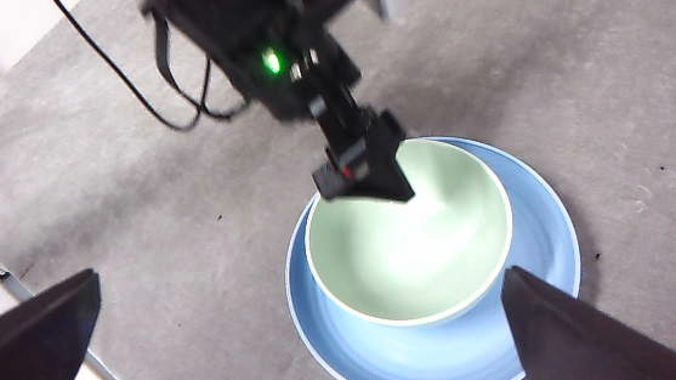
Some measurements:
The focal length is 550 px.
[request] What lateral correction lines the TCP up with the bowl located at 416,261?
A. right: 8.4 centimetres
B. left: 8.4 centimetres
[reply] A
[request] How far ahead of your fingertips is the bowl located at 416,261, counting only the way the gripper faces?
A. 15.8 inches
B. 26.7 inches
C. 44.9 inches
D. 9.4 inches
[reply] D
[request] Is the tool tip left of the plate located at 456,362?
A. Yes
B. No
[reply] A
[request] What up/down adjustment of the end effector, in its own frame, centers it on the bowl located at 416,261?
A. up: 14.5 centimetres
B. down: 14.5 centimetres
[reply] B
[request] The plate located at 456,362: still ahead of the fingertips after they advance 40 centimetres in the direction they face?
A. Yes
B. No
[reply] B
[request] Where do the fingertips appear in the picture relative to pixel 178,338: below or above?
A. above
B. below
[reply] A
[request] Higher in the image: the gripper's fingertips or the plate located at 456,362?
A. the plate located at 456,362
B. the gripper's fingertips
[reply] B
